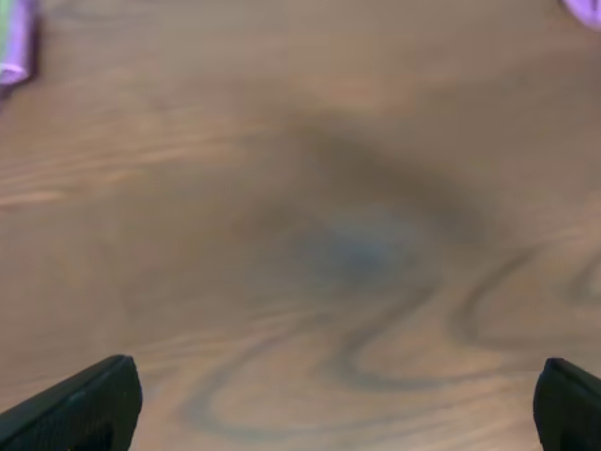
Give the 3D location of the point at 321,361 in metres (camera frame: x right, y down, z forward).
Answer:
(0.016, 0.101, 0.319)

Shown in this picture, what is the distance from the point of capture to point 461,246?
1.125 feet

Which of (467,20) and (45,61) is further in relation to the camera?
(45,61)

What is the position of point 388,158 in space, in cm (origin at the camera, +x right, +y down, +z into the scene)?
(8.0, -6.0, 38.5)

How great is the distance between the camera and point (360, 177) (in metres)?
0.38

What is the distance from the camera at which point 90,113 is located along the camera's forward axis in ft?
1.46

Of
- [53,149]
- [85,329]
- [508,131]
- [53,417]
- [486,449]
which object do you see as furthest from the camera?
[53,149]

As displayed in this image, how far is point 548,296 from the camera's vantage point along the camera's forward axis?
1.042 feet

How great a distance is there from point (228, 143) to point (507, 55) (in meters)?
0.29

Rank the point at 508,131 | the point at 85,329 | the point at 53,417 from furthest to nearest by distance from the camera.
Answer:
the point at 508,131 > the point at 85,329 > the point at 53,417

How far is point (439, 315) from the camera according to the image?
322mm

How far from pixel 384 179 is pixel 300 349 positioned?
0.16m

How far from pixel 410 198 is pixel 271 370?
0.18 m

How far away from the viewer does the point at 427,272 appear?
337mm

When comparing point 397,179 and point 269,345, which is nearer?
point 269,345

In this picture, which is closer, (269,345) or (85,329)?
(269,345)

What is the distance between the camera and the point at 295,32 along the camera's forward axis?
1.523ft

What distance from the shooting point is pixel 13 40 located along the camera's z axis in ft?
1.50

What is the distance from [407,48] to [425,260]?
0.23m

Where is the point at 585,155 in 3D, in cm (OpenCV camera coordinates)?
(25.4, -6.2, 36.3)

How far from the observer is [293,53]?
0.45m

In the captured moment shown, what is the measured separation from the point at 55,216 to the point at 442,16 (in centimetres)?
43.2

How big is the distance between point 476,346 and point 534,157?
0.18m
